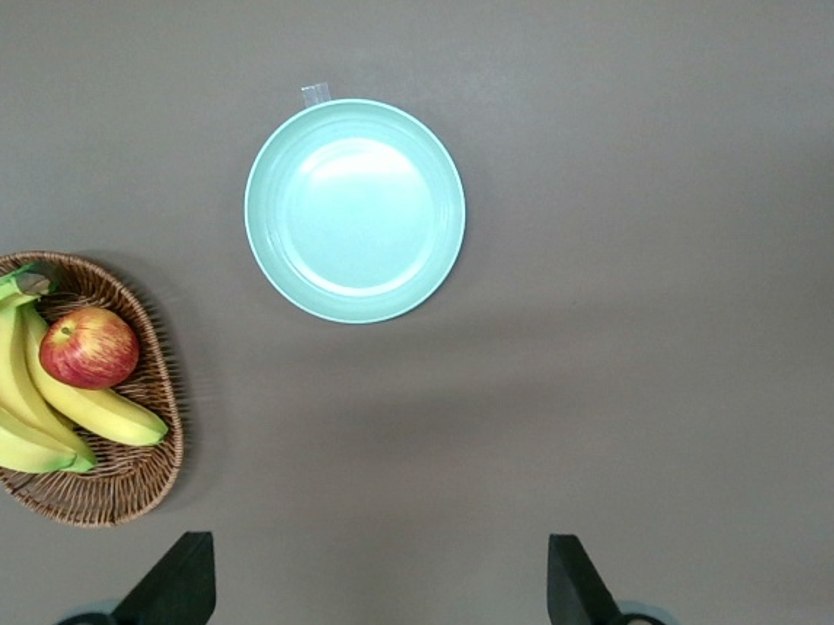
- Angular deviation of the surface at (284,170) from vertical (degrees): 69
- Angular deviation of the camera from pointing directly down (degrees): 10
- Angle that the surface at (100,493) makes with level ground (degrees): 26
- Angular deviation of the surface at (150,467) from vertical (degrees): 63
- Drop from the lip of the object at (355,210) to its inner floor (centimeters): 1.8
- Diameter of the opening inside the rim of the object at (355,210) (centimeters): 18.5
